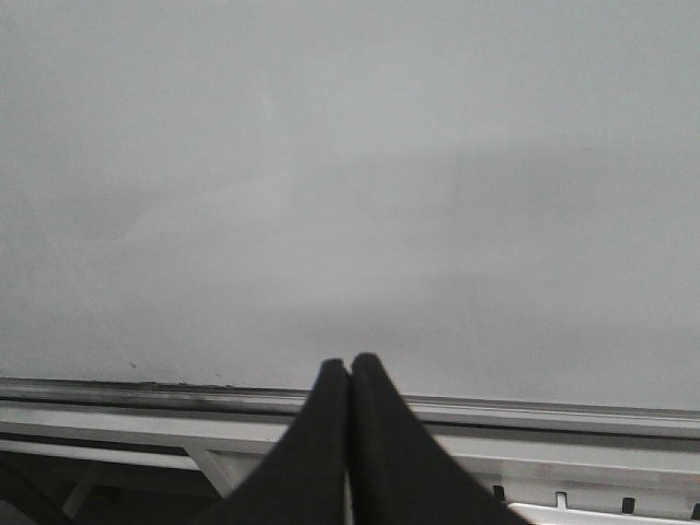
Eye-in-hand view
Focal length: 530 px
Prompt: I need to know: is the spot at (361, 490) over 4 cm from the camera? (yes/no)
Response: yes

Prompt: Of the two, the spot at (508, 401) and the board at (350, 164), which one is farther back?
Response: the spot at (508, 401)

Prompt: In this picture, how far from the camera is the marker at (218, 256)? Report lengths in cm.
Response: This image doesn't seem to have a marker in it.

